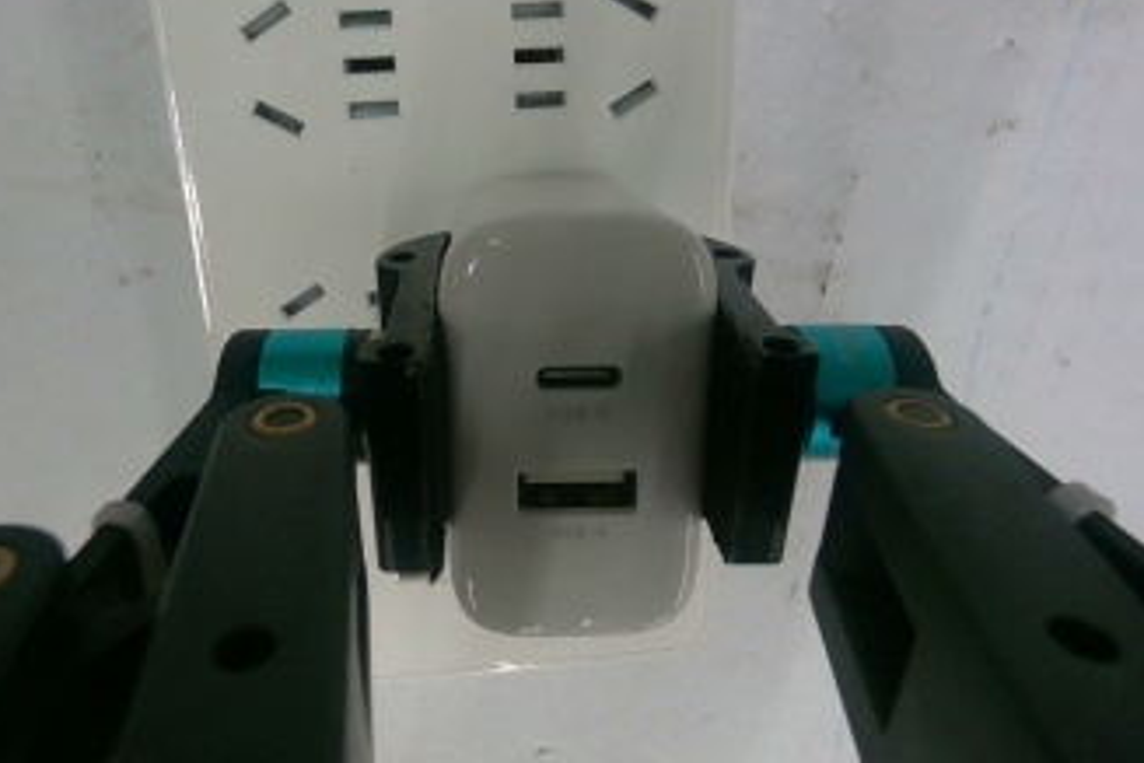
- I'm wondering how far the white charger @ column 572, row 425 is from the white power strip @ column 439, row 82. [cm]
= 5.6
